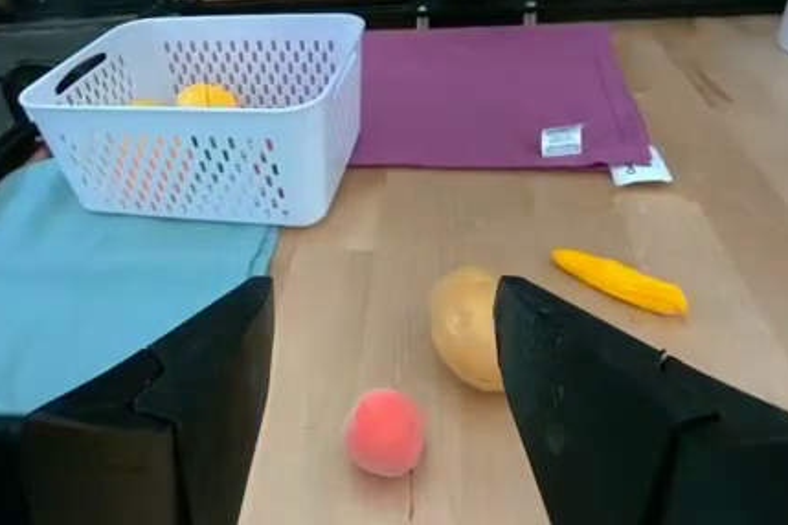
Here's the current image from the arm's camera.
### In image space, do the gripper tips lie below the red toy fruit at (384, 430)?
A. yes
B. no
B

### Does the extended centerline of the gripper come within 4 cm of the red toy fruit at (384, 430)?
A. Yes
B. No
B

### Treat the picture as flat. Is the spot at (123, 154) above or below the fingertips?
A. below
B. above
B

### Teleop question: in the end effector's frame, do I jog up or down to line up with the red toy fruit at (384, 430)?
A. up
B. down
B

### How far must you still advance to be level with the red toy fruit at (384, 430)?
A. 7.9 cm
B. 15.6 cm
A

